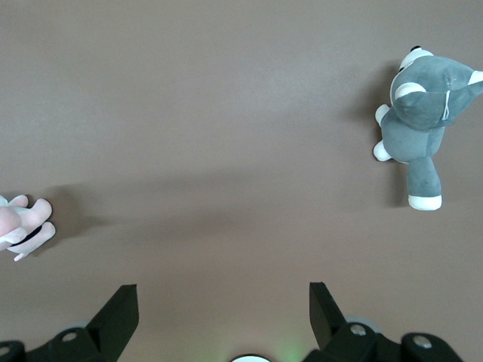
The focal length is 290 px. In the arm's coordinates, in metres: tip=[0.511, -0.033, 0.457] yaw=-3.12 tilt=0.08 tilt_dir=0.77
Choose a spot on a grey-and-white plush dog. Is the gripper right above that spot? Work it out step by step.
Grey-and-white plush dog: pixel (433, 88)
Spot straight below the gripper: (249, 173)
Error right in the image ≈ 0.280 m
Error up in the image ≈ 0.147 m
Image right, in the arm's axes = (cos(yaw), sin(yaw)) = (cos(-3.12), sin(-3.12)) = (-1.000, -0.022)
Image up, in the arm's axes = (-sin(yaw), cos(yaw)) = (0.022, -1.000)
Move = error right × image right + error up × image up = 0.280 × (-1.000, -0.022) + 0.147 × (0.022, -1.000) = (-0.277, -0.153) m
Target = tip + move = (0.511, -0.033) + (-0.277, -0.153) = (0.234, -0.186) m
Distance to move = √((-0.277)² + (-0.153)²) = 0.316 m
Lined up (within 0.02 m)? 0.316 ≥ 0.02, so no
